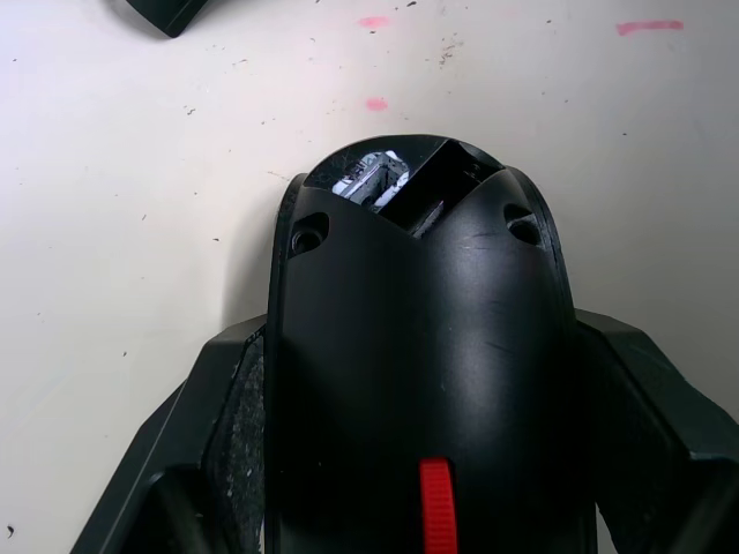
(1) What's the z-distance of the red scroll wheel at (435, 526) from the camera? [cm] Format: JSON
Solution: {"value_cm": 6.4}
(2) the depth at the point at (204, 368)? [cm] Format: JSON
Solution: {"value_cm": 6.9}
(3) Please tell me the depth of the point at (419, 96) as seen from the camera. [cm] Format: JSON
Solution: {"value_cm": 13.1}
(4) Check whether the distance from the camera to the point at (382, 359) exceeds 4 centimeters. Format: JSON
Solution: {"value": true}
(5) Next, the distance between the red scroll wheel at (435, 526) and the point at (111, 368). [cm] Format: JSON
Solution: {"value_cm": 7.8}
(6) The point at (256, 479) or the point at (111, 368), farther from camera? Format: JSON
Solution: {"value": "point at (111, 368)"}
